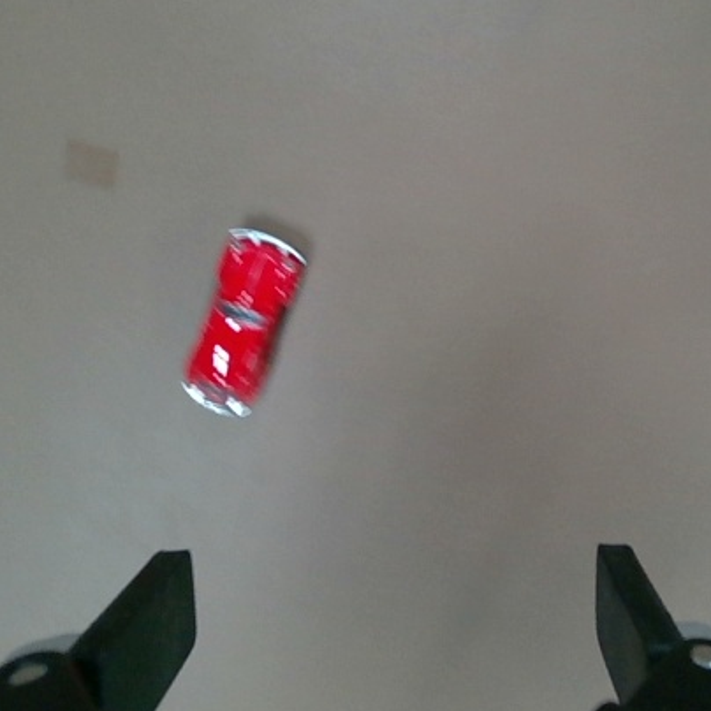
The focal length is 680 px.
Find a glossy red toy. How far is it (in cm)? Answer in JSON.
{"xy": [263, 268], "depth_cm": 39.2}
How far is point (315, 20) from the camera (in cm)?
36.8
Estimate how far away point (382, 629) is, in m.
0.50
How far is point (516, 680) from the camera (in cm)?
52.4
